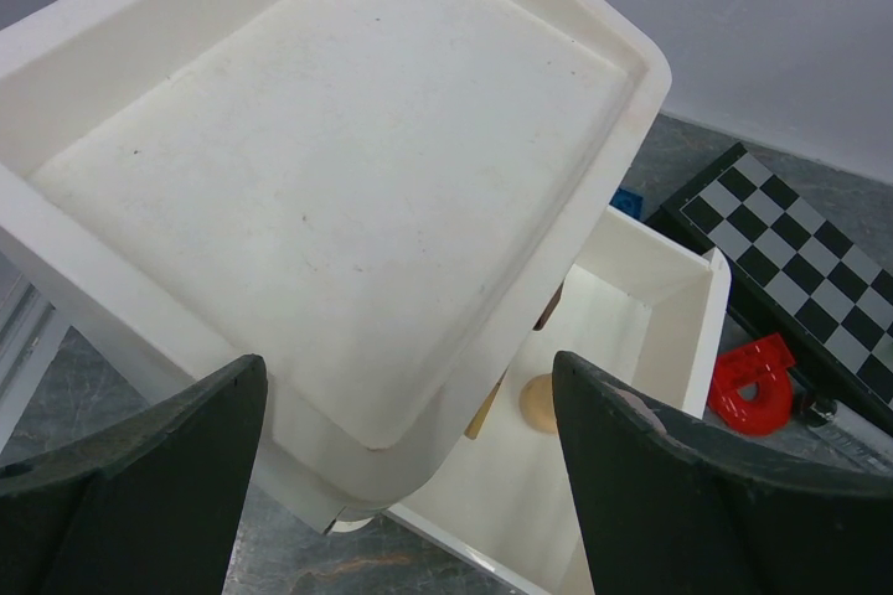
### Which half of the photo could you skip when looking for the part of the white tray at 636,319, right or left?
Left.

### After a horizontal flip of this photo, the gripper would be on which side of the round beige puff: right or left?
Right.

